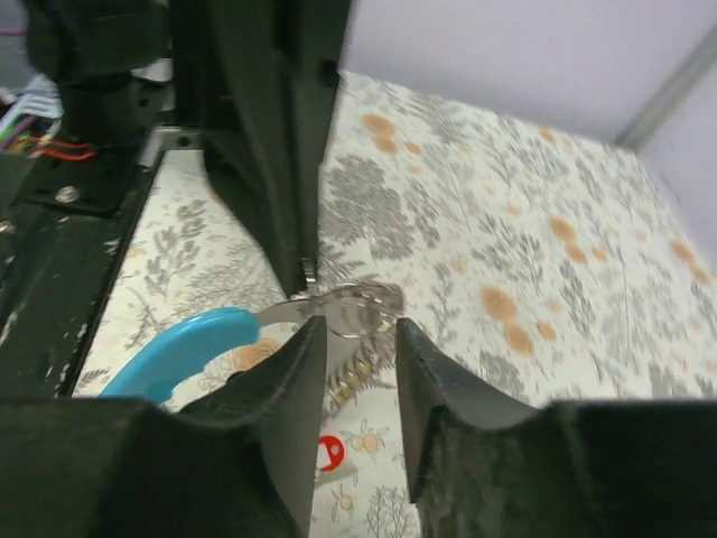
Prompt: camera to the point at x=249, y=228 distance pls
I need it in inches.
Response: I'd say 7.2 inches.

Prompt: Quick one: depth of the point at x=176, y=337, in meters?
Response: Looks like 0.144 meters.

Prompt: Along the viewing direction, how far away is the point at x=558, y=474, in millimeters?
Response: I'd estimate 33 millimeters.

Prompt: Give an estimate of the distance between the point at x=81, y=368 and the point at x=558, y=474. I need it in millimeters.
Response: It's about 322 millimeters.

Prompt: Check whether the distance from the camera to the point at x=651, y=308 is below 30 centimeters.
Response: Nope

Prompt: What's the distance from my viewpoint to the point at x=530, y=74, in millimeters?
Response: 691 millimeters or so.

